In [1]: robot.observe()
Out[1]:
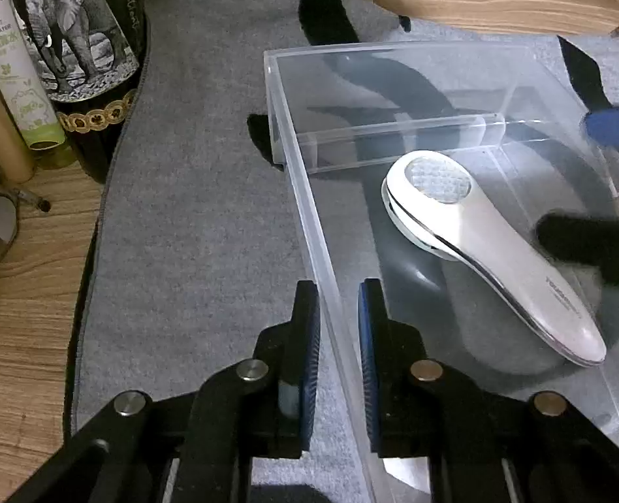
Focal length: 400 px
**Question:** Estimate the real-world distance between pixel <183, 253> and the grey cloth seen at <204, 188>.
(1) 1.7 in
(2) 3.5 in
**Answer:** 1

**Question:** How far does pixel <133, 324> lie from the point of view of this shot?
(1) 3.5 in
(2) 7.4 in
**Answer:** 2

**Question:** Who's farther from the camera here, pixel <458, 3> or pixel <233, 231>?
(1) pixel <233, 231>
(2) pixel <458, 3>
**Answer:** 2

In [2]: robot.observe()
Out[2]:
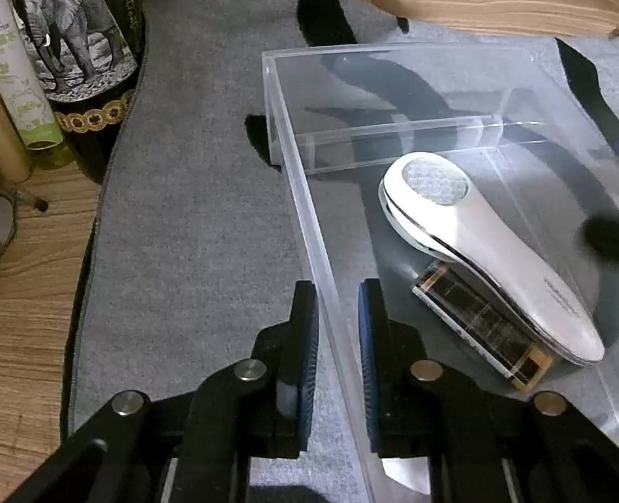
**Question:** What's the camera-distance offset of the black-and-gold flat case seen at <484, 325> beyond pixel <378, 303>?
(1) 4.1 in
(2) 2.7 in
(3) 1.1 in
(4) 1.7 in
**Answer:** 2

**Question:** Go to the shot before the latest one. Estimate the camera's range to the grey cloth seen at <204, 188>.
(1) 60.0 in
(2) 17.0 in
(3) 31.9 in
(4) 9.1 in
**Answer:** 4

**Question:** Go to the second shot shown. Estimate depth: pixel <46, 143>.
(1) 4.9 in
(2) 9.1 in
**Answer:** 2

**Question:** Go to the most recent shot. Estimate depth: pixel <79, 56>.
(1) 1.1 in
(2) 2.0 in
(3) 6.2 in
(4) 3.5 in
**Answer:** 3

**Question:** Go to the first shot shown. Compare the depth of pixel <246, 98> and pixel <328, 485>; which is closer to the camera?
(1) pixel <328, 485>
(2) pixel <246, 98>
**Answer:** 1

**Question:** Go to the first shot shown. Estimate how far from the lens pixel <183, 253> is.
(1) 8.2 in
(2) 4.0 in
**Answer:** 1

